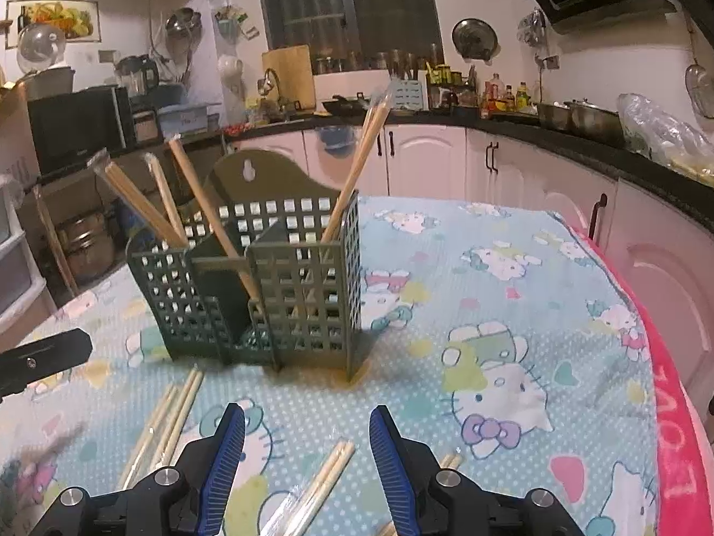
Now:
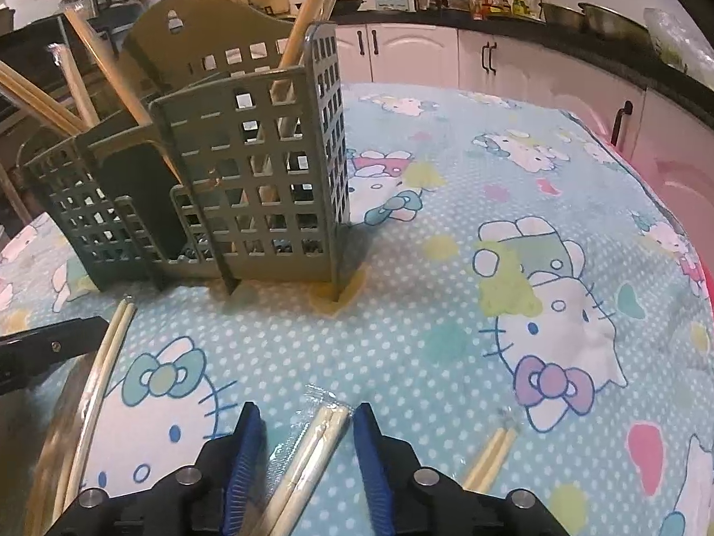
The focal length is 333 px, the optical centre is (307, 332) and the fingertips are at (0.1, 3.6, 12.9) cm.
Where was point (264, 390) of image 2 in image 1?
[302, 432]
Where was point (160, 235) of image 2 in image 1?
[231, 325]
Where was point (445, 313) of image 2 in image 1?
[419, 389]
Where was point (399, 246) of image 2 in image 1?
[392, 347]
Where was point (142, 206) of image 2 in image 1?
[222, 305]
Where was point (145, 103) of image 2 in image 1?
[226, 230]
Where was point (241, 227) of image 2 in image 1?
[292, 330]
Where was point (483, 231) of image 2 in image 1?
[452, 334]
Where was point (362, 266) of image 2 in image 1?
[367, 360]
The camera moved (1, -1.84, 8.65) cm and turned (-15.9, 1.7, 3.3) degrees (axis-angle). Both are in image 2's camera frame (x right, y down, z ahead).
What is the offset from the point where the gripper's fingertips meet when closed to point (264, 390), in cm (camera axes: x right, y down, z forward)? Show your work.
Same point in image 1: (302, 432)
Lens distortion: too large to triangulate
Depth ≈ 13.6 cm
Right of the camera = (x - centre x) * depth / focal length = (264 - 307) * 13.6 / 333 = -1.8 cm
Down from the camera = (y - centre y) * depth / focal length = (390 - 332) * 13.6 / 333 = 2.4 cm
Offset = (right, down, depth) - fingertips = (-1.8, 2.4, 13.6) - (0.1, 3.6, 12.9) = (-1.9, -1.2, 0.7) cm
Would the fingertips close on that exact spot? maybe
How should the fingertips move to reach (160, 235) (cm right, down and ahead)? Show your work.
Same point in image 1: (231, 325)
Lens distortion: too large to triangulate
Depth ≈ 16.6 cm
Right of the camera ≈ -8.1 cm
Down from the camera ≈ -5.4 cm
Offset = (right, down, depth) - fingertips = (-8.1, -5.4, 16.6) - (0.1, 3.6, 12.9) = (-8.2, -9.0, 3.7) cm
Would the fingertips close on that exact spot? no
